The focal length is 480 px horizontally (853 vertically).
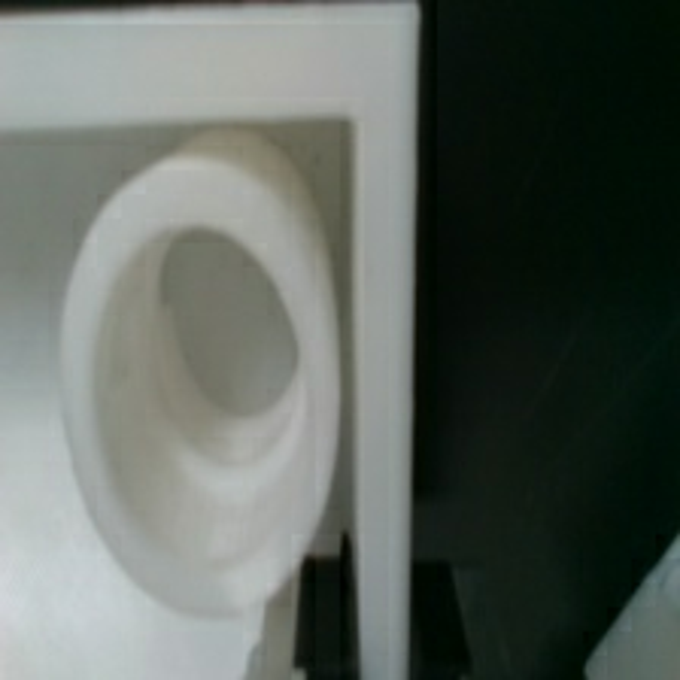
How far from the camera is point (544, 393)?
89 mm

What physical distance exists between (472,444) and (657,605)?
4.2cm

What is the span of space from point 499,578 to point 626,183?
0.156ft

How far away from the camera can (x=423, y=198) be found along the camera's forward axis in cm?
8.3

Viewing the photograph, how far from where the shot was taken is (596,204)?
8.4 centimetres

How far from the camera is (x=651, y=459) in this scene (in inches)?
3.66

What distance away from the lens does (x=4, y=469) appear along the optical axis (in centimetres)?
7.7

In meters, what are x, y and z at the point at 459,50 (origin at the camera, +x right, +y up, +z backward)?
(0.019, 0.026, -0.078)

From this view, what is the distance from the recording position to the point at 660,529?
3.77 inches

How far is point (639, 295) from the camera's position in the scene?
87 mm

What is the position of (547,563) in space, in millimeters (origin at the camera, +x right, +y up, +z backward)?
(40, -26, -96)

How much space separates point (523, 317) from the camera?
0.087m

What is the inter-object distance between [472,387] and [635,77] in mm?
40

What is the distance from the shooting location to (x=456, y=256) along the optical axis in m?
0.085

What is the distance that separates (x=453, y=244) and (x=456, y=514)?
3.0 cm

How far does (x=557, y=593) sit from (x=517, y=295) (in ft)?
0.122

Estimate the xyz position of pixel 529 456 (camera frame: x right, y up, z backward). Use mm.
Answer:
(35, -13, -91)

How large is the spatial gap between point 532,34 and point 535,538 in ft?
0.174
